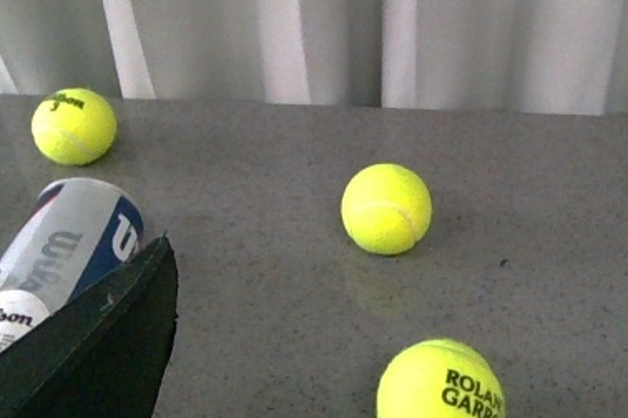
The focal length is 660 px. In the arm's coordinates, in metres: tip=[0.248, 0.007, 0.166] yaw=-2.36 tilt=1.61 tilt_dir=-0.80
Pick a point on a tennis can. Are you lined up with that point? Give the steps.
Tennis can: pixel (39, 271)
Going straight down, the gripper lands: below the image
Offset right in the image ≈ -0.219 m
Offset up in the image ≈ 0.223 m
Image right, in the arm's axes = (cos(yaw), sin(yaw)) = (cos(-2.36), sin(-2.36)) = (-0.710, -0.704)
Image up, in the arm's axes = (-sin(yaw), cos(yaw)) = (0.704, -0.710)
Move = offset right * image right + offset up * image up = -0.219 * (-0.710, -0.704) + 0.223 * (0.704, -0.710) = (0.312, -0.004) m
Goal = tip + move = (0.248, 0.007) + (0.312, -0.004) = (0.560, 0.003) m
Length of the move = sqrt(0.312^2 + (-0.004)^2) = 0.312 m
Lined up (within 0.02 m)? 0.312 >= 0.02, so no
